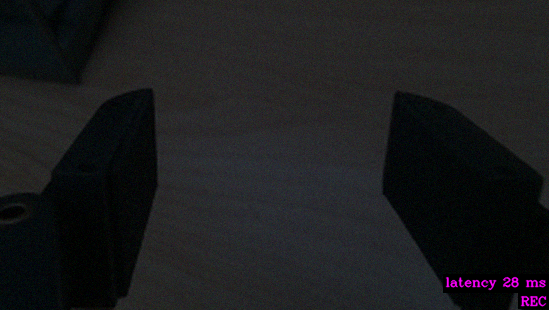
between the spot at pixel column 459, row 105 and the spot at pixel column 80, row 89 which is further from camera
Probably the spot at pixel column 80, row 89.
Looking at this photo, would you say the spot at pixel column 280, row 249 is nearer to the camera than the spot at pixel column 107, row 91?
Yes.
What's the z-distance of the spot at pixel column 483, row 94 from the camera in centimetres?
21.1cm, roughly.
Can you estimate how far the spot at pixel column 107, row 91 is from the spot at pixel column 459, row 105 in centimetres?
That's roughly 17.2cm.
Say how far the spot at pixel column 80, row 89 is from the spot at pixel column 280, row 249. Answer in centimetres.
I'd say 14.6cm.
